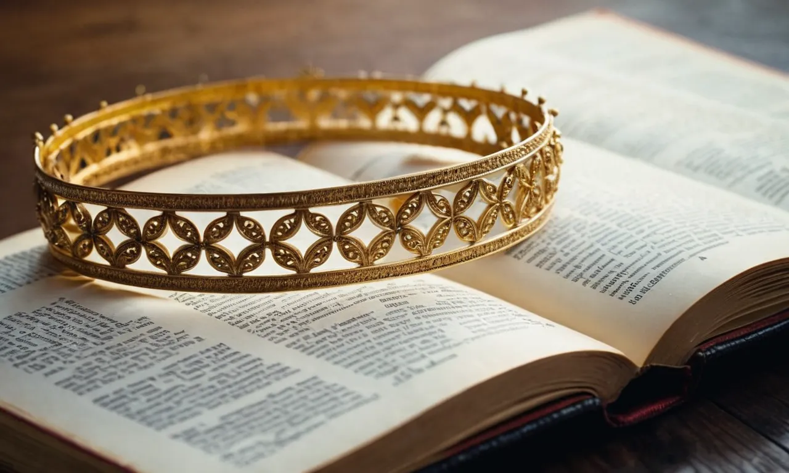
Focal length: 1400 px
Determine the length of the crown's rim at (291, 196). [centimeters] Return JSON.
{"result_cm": 15.5}
